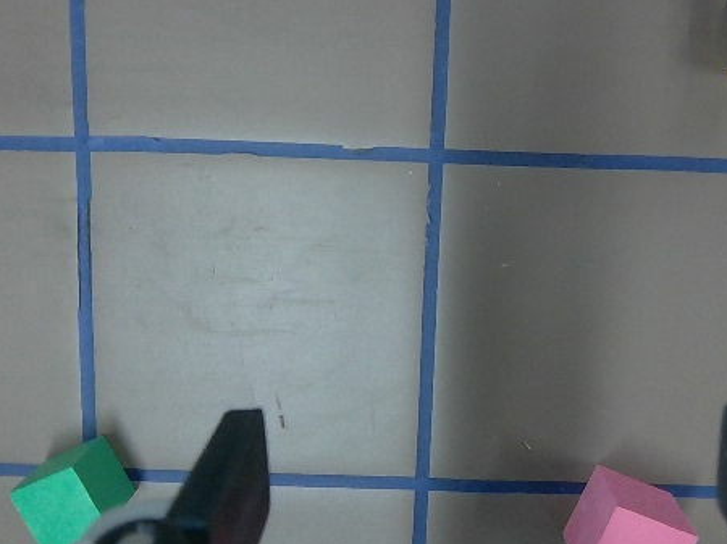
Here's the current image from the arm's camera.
What's the straight distance from the spot at (690, 202) over to the spot at (304, 236)? Measure in cm. Round it. Just the number.
26
distance camera the spot at (304, 236)
Measure in cm. Round it. Just the number.
52
Depth to the spot at (357, 330), please. Measure in cm. Round it. Just the number.
53
Depth of the spot at (658, 81) from the viewer? Measure in cm. Round it. Just the number.
48
What is the depth value of the spot at (133, 475)? Measure in cm. Round it. Just the number.
56
Quick one: depth of the spot at (690, 202)? Measure in cm. Round it. Just the number.
49
The spot at (76, 162): less than 110 cm from camera?
yes
